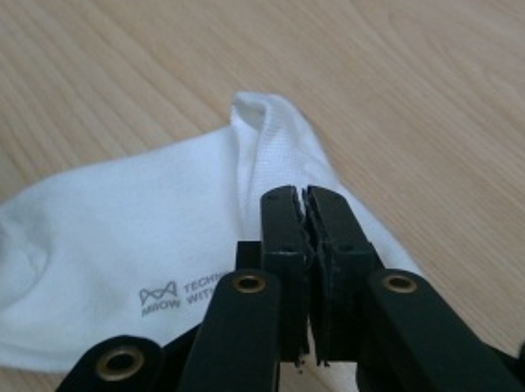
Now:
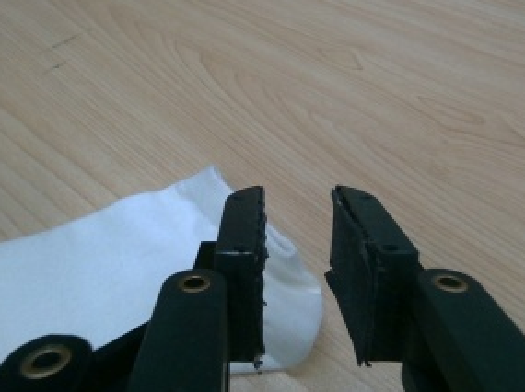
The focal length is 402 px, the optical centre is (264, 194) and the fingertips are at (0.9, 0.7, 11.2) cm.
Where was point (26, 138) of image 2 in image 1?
[145, 63]
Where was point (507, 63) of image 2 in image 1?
out of view
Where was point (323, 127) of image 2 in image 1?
[503, 92]
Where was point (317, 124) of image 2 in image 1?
[496, 87]
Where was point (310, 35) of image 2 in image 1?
out of view
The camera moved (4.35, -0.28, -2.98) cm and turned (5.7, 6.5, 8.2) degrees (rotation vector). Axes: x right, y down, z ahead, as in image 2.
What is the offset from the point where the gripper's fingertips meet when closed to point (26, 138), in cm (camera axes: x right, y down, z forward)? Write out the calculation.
Match in image 1: (145, 63)
Lens distortion: small
Without the rotation = (145, 63) rotated by (-5.7, -6.5, -8.2) degrees = (82, 123)
Parallax in x = 82 - 26 = 56 px
Pixels from centre = 82 - 264 = -182 px
Depth = (focal length * move right - pixels from centre * move ahead) / parallax = (402 * 4.35 - (-182) * (-2.98)) / 56 = (1748.7 - 542.36) / 56 = 1206.34 / 56 = 21.5 cm
Right of the camera = (x - centre x) * depth / focal length = (26 - 264) * 21.5 / 402 = -12.7 cm
Down from the camera = (y - centre y) * depth / focal length = (138 - 194) * 21.5 / 402 = -3.0 cm
From the fingertips = (right, down, depth) - fingertips = (-12.7, -3.0, 21.5) - (0.9, 0.7, 11.2) = (-13.6, -3.7, 10.3) cm
Is that point where the fingertips would close? no
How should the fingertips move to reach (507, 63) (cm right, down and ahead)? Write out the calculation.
Match in image 1: out of view, so can't triangulate
Estimated depth ≈ 23.8 cm
Right of the camera ≈ 14.5 cm
Down from the camera ≈ -7.9 cm
From the fingertips = (right, down, depth) - fingertips = (14.5, -7.9, 23.8) - (0.9, 0.7, 11.2) = (13.6, -8.6, 12.6) cm
Is that point where the fingertips would close? no
